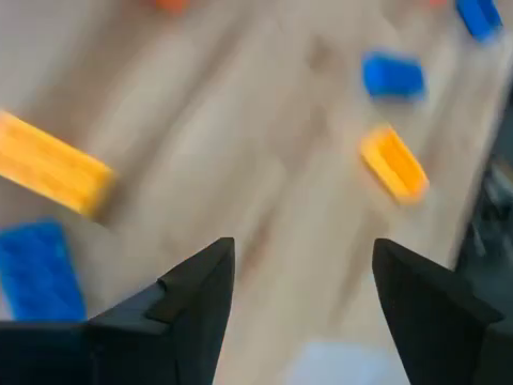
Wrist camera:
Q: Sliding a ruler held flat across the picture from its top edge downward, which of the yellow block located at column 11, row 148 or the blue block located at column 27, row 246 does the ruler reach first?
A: The yellow block
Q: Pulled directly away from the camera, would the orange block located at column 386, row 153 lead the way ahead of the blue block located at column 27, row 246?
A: Yes
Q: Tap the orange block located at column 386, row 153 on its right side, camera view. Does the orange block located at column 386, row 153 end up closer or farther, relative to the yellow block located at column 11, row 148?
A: Closer
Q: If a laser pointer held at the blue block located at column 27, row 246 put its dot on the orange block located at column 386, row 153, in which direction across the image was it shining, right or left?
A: Right
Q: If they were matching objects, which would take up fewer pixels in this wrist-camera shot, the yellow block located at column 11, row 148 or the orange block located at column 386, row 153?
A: The orange block
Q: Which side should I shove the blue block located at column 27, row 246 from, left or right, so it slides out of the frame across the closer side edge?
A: Right
